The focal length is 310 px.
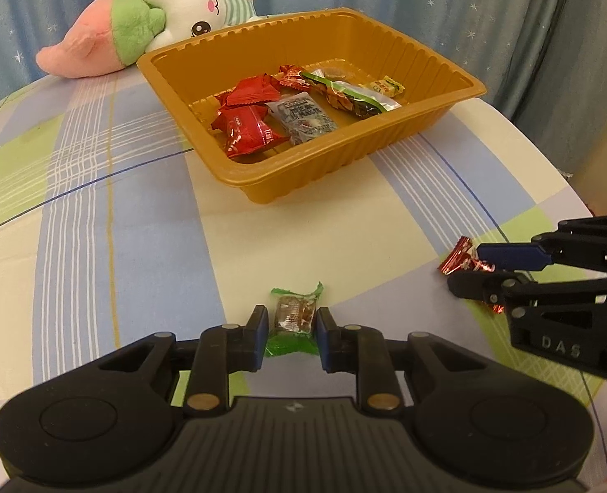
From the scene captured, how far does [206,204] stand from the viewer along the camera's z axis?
0.217 m

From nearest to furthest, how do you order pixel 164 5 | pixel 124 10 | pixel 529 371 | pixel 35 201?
pixel 529 371 < pixel 35 201 < pixel 124 10 < pixel 164 5

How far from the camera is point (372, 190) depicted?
233mm

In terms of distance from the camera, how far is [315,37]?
309mm

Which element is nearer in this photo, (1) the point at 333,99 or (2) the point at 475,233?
(2) the point at 475,233

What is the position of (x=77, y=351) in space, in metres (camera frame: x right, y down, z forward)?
(-0.143, 0.068, 0.149)

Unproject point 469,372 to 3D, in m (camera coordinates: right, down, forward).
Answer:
(0.043, 0.033, 0.067)

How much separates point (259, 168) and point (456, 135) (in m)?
0.242

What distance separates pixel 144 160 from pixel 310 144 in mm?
164

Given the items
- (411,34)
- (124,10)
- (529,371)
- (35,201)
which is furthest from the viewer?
(411,34)

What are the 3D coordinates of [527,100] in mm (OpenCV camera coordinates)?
(912, -582, 897)

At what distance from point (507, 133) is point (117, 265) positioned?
1.400ft

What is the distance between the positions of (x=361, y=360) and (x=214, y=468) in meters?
0.050

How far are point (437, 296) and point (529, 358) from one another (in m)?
0.087

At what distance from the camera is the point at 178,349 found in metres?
0.091

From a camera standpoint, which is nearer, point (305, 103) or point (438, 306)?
point (438, 306)

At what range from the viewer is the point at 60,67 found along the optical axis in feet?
0.993

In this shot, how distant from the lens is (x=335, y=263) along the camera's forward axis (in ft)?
0.645

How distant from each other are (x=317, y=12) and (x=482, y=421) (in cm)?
39.8

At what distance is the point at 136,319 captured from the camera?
0.546ft

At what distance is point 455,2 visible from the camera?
26.09 inches

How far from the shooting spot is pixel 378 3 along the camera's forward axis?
636 millimetres

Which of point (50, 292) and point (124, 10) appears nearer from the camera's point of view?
point (50, 292)
